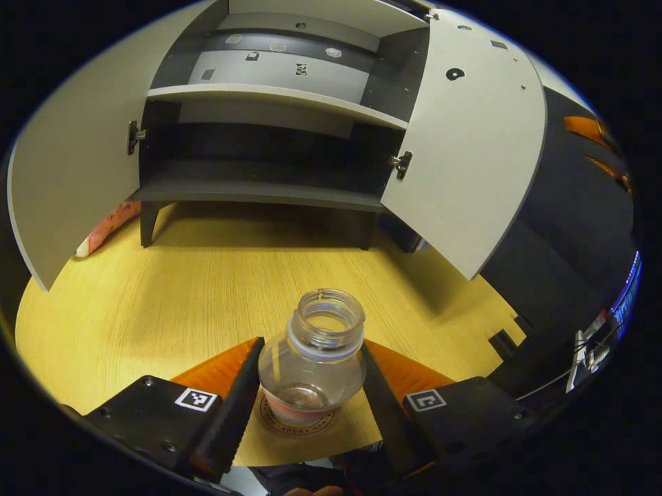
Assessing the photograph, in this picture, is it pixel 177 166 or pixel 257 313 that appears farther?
pixel 177 166

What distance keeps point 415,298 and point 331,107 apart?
1.340 ft

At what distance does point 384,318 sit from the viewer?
30.6 cm

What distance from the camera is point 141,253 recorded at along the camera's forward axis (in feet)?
0.902

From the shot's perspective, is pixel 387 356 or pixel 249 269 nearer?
pixel 387 356

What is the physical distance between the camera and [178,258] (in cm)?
29.6

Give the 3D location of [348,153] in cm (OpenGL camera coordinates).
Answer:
(5.3, 29.6, -55.7)

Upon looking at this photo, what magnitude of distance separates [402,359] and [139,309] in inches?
12.09

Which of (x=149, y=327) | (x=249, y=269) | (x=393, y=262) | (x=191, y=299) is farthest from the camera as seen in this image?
(x=393, y=262)

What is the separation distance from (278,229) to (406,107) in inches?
15.80

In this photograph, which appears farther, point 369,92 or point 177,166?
point 369,92

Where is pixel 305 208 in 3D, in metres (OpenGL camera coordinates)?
(-0.065, 0.114, -0.548)

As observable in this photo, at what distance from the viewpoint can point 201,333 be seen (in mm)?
209

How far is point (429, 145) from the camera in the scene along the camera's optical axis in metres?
0.287

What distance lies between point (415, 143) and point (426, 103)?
9.7 centimetres

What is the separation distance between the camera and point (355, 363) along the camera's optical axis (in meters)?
0.107

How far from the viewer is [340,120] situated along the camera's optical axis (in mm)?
516

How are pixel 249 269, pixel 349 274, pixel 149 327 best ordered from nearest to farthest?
pixel 149 327, pixel 249 269, pixel 349 274

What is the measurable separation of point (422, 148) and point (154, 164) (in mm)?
496

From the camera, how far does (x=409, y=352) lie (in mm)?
260

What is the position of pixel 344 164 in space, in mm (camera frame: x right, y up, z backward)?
(41, 267, -580)

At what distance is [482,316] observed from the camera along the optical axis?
363mm

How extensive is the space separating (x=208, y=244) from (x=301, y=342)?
0.327 metres
